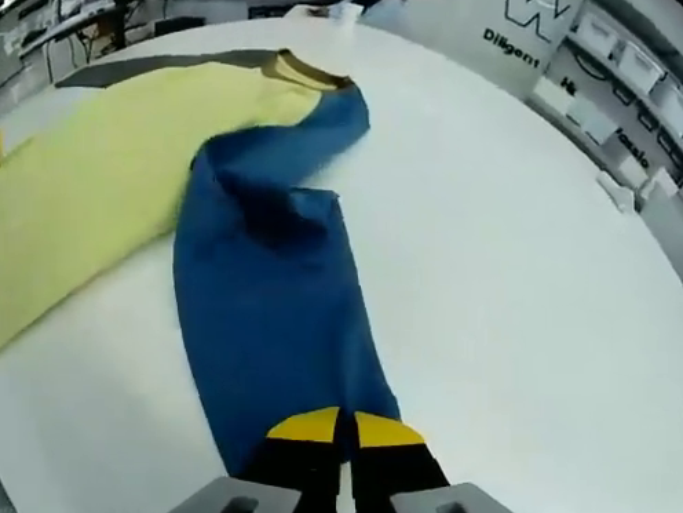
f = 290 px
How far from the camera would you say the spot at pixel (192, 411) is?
10.4 cm.
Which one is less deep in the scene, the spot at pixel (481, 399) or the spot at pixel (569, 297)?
The spot at pixel (481, 399).
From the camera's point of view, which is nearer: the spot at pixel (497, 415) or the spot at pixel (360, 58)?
The spot at pixel (497, 415).
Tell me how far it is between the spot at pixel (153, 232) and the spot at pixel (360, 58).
48.6 cm.
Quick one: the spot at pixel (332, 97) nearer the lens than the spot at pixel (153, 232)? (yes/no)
No.
